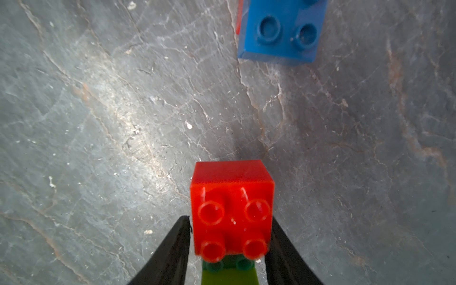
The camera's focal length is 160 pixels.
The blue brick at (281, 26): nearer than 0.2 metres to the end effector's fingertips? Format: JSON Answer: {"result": true}
